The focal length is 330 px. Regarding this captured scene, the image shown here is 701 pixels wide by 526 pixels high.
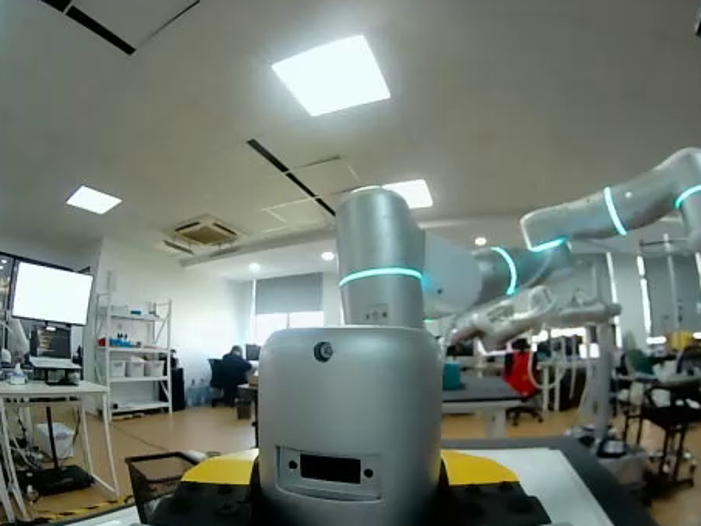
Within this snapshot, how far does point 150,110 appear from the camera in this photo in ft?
6.236

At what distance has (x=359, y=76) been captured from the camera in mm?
1818

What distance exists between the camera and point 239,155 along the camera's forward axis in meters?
2.663

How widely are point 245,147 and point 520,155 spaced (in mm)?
2393

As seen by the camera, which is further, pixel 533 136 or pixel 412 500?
pixel 533 136

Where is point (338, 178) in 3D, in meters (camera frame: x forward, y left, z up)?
(3.171, 0.122, 0.838)

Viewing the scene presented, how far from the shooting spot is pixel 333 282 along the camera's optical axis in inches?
214.34

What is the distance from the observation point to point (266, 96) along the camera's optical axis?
6.614 ft

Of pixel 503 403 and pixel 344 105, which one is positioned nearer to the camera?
pixel 503 403

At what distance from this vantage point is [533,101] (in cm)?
191.1

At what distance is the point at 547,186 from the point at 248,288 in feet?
17.468

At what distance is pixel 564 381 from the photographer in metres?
3.768

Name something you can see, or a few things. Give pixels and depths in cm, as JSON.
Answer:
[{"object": "inspection probe", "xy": [348, 379], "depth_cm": 7.4}]

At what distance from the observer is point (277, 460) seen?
73 millimetres

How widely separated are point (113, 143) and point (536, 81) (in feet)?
10.585

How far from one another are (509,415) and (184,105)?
4.786m

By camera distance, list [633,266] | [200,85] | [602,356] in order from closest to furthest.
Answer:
1. [602,356]
2. [200,85]
3. [633,266]

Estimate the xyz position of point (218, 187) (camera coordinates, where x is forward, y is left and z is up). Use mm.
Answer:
(3148, 1345, 810)
